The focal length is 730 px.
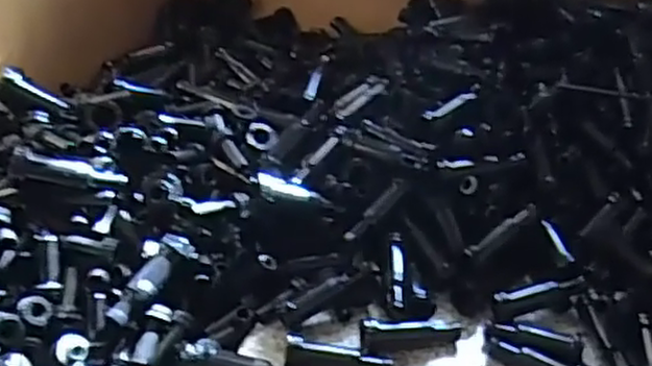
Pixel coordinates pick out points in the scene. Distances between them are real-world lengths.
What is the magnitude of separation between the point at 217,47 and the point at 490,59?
281 millimetres

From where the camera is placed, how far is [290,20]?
0.795 metres

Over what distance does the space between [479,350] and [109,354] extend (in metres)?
0.238

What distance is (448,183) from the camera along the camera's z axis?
51.4cm

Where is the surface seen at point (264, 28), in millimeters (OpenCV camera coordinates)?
(-62, -159, 777)

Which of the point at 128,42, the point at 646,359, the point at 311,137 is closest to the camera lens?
the point at 646,359

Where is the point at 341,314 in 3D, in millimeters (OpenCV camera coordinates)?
(11, 88, 491)

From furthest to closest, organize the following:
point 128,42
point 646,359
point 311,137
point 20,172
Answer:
point 128,42, point 311,137, point 20,172, point 646,359

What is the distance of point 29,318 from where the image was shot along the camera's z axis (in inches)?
18.45

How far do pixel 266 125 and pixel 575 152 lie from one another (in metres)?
0.242

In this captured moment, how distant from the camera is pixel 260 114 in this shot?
577 millimetres

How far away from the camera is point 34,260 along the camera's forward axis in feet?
1.597

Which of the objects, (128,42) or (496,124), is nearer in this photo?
(496,124)

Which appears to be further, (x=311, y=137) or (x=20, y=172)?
(x=311, y=137)

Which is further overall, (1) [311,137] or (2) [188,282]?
(1) [311,137]

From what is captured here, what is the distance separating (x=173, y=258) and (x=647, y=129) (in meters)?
0.369

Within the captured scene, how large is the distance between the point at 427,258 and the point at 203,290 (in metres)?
0.155

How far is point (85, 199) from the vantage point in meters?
0.512

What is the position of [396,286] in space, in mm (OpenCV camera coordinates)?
(47, 69, 484)

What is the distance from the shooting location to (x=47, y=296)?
1.590 ft

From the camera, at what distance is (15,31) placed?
60.1 centimetres

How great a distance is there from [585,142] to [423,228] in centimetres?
15.6

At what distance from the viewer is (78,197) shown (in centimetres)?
51.1
